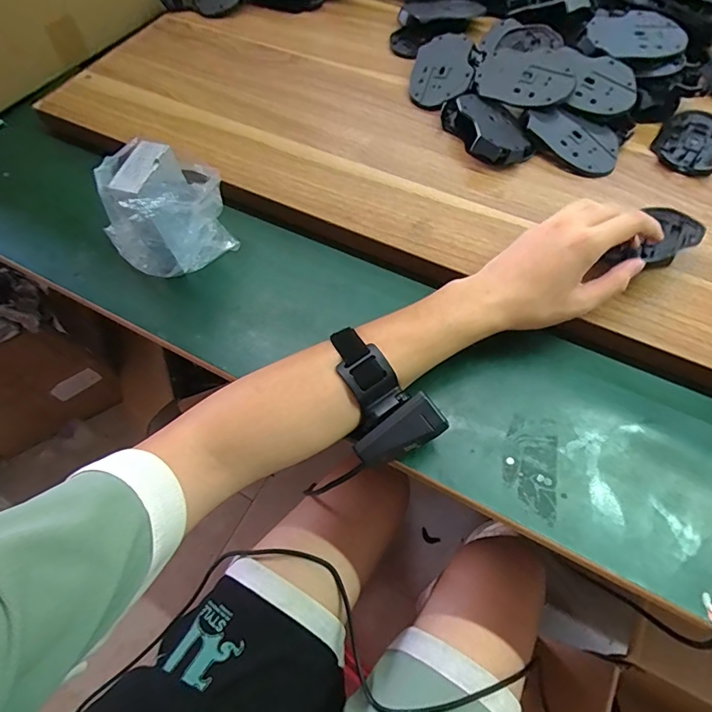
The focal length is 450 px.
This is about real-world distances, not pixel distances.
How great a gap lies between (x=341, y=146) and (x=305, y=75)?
143mm

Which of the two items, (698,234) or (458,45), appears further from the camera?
(458,45)

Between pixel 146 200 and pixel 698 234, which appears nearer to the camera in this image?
pixel 146 200

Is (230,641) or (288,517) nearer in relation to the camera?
(230,641)

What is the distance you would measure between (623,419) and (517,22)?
530 millimetres

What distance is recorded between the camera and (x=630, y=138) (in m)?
0.501

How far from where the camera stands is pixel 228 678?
403mm

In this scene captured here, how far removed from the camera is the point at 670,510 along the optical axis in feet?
1.113

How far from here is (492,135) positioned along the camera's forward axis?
1.555ft

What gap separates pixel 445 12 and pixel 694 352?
0.572m

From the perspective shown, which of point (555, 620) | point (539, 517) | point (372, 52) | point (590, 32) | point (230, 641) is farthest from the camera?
point (555, 620)

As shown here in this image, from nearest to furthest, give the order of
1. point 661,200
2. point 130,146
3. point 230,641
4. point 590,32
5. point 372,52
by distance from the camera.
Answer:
point 130,146
point 230,641
point 661,200
point 590,32
point 372,52

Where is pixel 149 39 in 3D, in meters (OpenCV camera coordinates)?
(-0.299, -0.458, 0.646)

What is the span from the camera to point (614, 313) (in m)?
0.390

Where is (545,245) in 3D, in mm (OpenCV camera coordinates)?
(148, -87, 349)

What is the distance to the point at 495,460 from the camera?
360 millimetres

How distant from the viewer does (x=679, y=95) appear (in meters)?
0.522

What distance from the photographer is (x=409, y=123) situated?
536 mm

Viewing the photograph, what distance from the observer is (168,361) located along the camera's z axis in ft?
3.503

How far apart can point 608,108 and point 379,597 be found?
963 millimetres

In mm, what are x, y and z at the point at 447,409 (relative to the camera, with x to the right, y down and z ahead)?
(78, 46, 380)

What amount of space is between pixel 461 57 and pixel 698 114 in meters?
0.289

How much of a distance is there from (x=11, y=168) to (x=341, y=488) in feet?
1.753
